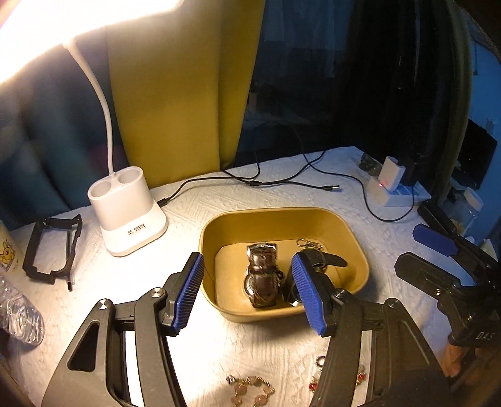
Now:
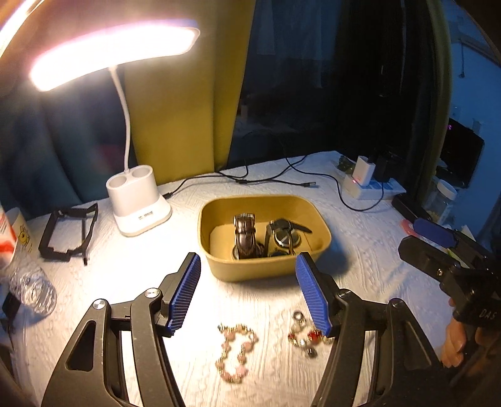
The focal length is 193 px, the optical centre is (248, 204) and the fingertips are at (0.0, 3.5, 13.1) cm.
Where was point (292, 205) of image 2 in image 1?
[318, 220]
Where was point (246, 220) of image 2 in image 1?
[264, 253]
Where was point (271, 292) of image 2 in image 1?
[291, 335]
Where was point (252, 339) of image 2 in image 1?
[267, 391]
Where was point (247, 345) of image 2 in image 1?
[261, 398]
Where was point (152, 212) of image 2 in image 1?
[143, 225]
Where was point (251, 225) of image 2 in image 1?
[272, 260]
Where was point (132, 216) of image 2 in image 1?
[121, 231]
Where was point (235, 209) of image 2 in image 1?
[247, 226]
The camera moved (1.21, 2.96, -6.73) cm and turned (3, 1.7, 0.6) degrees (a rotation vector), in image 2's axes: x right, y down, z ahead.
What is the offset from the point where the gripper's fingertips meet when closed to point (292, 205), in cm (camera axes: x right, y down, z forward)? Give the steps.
In image 1: (318, 220)
Lens distortion: small
Without the rotation = (318, 220) rotated by (-3, -1.7, -0.6) degrees = (312, 229)
Disparity in y = 229 - 205 = 24 px
Pixels from centre = 229 - 204 = 25 px
Depth = (focal length * move down - pixels from centre * move ahead) / disparity = (193 * 2.96 - 25 * (-6.73)) / 24 = (571.28 - (-168.25)) / 24 = 739.53 / 24 = 30.8 cm
Right of the camera ~ 7.2 cm
Down from the camera ~ 0.2 cm
From the fingertips = (right, down, depth) - fingertips = (7.2, 0.2, 30.8) - (0.0, 3.5, 13.1) = (7.2, -3.3, 17.7) cm
Between the fingers? no
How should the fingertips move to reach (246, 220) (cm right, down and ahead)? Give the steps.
In image 1: (264, 253)
Lens distortion: small
Without the rotation = (264, 253) rotated by (-3, -1.7, -0.6) degrees = (259, 264)
Disparity in y = 264 - 220 = 44 px
Pixels from centre = 264 - 204 = 60 px
Depth = (focal length * move down - pixels from centre * move ahead) / disparity = (193 * 2.96 - 60 * (-6.73)) / 44 = (571.28 - (-403.8)) / 44 = 975.08 / 44 = 22.2 cm
Right of the camera = (x - centre x) * depth / focal length = (246 - 248) * 22.2 / 193 = -0.2 cm
Down from the camera = (y - centre y) * depth / focal length = (220 - 204) * 22.2 / 193 = 1.8 cm
From the fingertips = (right, down, depth) - fingertips = (-0.2, 1.8, 22.2) - (0.0, 3.5, 13.1) = (-0.2, -1.7, 9.1) cm
Between the fingers? no
